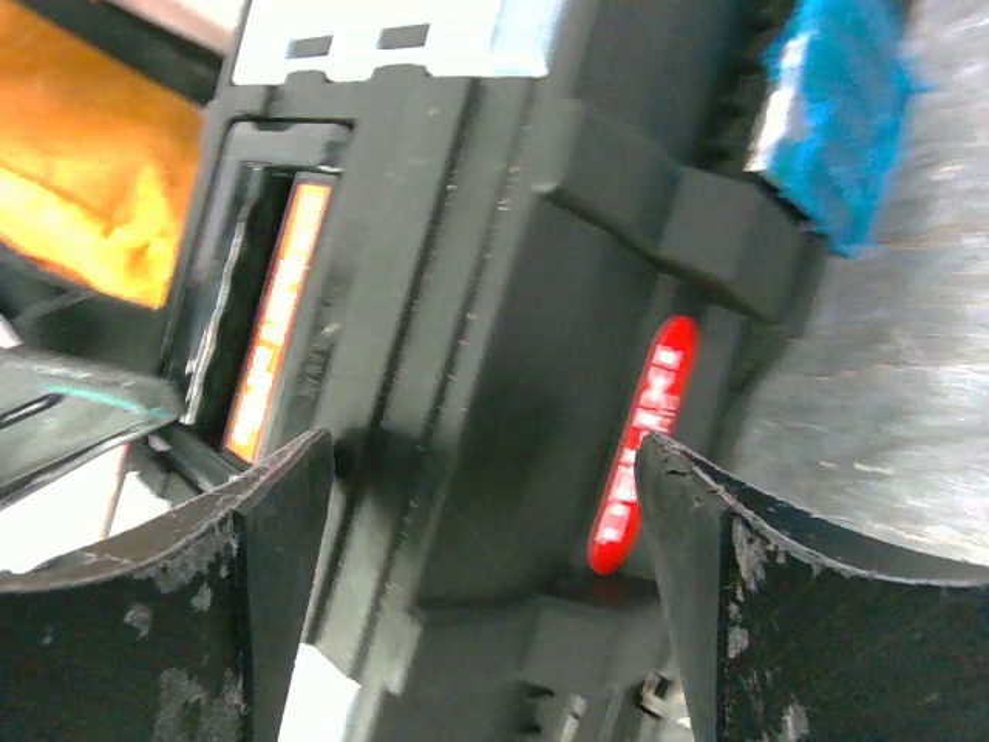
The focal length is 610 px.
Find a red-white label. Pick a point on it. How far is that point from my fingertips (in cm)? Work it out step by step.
Where the fingertips would meet: at (483, 445), depth ≈ 14.9 cm
Red-white label: at (665, 379), depth ≈ 17.6 cm
Ahead = object depth - fingertip depth = 17.6 - 14.9 = 2.7 cm
Right of the fingertips ≈ 5.2 cm
Down from the fingertips ≈ -1.6 cm
Straight-line distance = √(ahead² + right² + down²) = √(2.7² + 5.2² + (-1.6)²) = 6.1 cm
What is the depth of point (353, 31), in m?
0.18
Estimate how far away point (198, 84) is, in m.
0.51
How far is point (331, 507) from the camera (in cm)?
15.6
